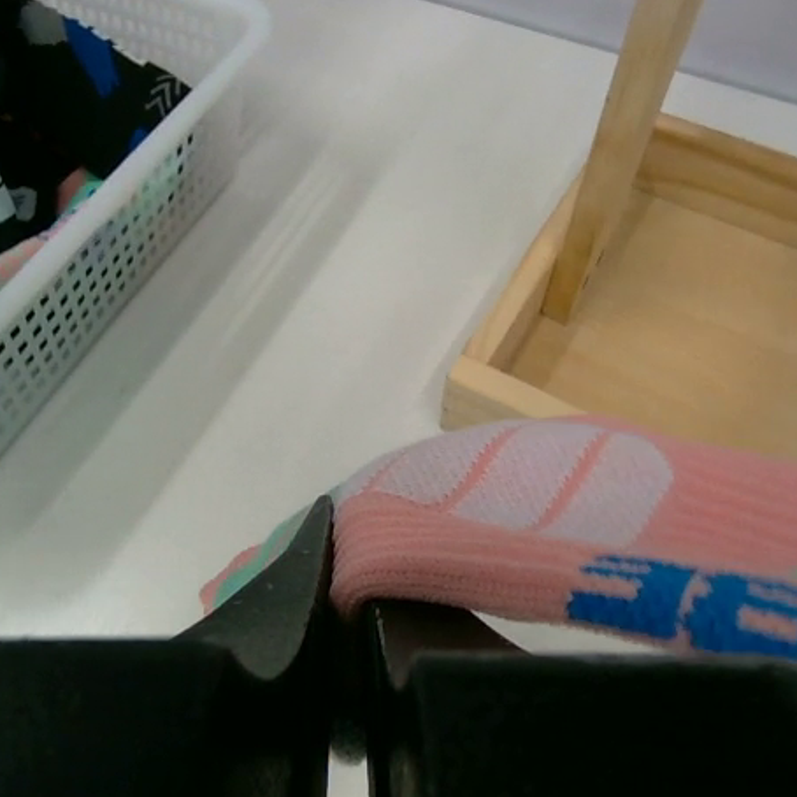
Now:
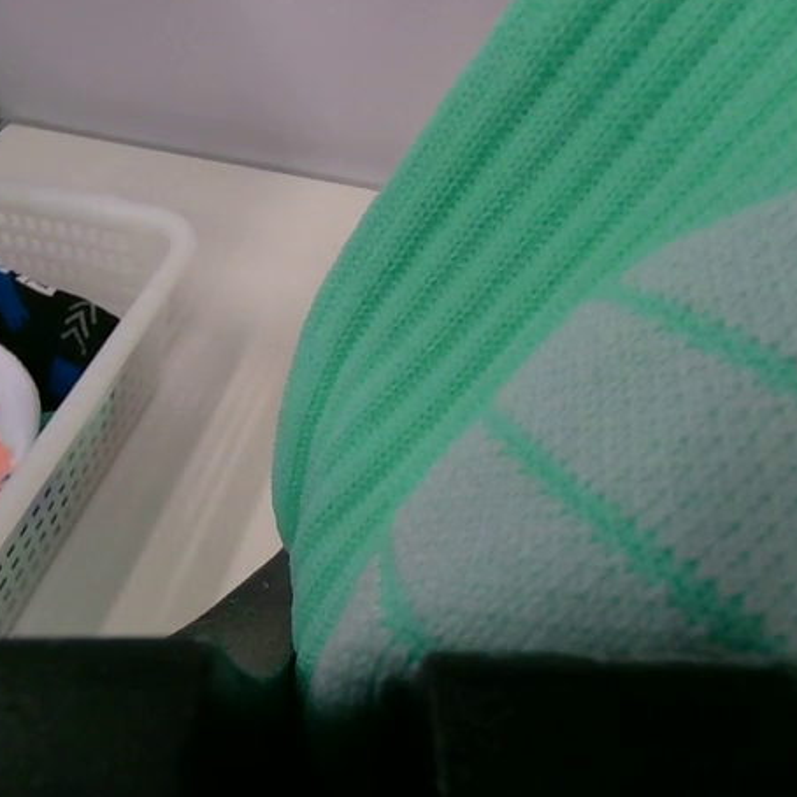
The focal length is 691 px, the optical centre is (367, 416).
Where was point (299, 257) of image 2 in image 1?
[387, 73]
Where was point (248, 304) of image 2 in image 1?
[329, 114]
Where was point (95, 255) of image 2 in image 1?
[184, 39]
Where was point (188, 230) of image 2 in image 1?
[268, 16]
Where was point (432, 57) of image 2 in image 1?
out of view
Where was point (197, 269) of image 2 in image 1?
[287, 76]
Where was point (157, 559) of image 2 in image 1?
[206, 325]
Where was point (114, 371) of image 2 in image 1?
[179, 134]
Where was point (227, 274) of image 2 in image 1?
[314, 84]
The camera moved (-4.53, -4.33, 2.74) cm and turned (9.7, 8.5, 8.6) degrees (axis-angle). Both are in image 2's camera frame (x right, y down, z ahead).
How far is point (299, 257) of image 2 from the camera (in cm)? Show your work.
Match in image 1: (387, 73)
Lens distortion: small
With the camera's turn undone = (387, 73) rotated by (-9.7, -8.5, -8.6) degrees = (246, 214)
Parallax in x = 246 - 299 = -53 px
Pixels from centre = 246 - 367 = -121 px
Depth = (focal length · move right - pixels from centre · move ahead) / parallax = (691 · (-4.53) - (-121) · 2.74) / (-53) = (-3130.23 - (-331.54)) / (-53) = -2798.69 / (-53) = 52.8 cm
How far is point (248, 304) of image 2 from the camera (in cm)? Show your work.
Match in image 1: (329, 114)
Lens distortion: small
With the camera's turn undone = (329, 114) rotated by (-9.7, -8.5, -8.6) degrees = (195, 256)
Parallax in x = 195 - 248 = -53 px
Pixels from centre = 195 - 367 = -172 px
Depth = (focal length · move right - pixels from centre · move ahead) / parallax = (691 · (-4.53) - (-172) · 2.74) / (-53) = (-3130.23 - (-471.28)) / (-53) = -2658.95 / (-53) = 50.2 cm
